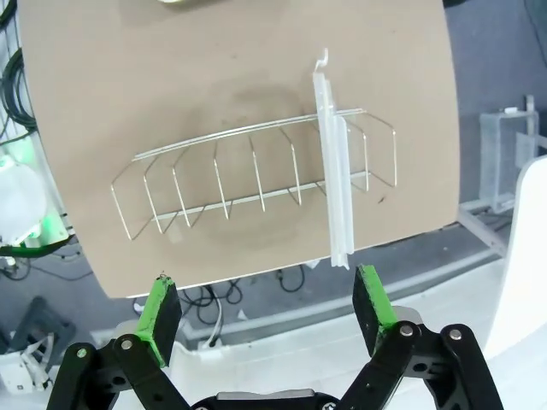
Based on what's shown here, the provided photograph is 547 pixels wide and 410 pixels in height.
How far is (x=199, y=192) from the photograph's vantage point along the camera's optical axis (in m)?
0.401

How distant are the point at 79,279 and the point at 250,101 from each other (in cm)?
163.3

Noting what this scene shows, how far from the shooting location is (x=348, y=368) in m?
1.320

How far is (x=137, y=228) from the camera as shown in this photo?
0.411m

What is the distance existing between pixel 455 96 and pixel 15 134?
2.545ft

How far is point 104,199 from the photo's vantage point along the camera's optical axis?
391mm

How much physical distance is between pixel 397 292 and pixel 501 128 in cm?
111.8

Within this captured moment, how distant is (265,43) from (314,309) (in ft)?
5.032

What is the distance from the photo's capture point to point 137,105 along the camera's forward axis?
1.161 ft

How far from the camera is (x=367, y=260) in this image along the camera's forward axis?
5.242 feet

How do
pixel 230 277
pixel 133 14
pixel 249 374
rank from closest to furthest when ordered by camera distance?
pixel 133 14, pixel 230 277, pixel 249 374

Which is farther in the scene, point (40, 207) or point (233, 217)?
point (40, 207)

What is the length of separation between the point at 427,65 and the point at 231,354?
5.279ft

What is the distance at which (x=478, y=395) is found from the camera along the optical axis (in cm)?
6.3

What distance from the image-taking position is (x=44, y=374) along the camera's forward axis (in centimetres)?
116.2

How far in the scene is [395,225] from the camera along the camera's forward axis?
1.453 ft

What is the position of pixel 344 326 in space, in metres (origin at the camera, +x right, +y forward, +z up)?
(0.363, 1.573, -0.630)

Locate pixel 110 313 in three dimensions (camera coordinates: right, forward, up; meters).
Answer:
(-0.968, 1.559, -0.604)

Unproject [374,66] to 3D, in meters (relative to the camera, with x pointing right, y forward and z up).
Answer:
(0.127, 0.360, 0.187)

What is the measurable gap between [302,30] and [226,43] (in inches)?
3.74

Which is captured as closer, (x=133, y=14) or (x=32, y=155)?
(x=133, y=14)

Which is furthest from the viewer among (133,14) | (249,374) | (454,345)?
(249,374)
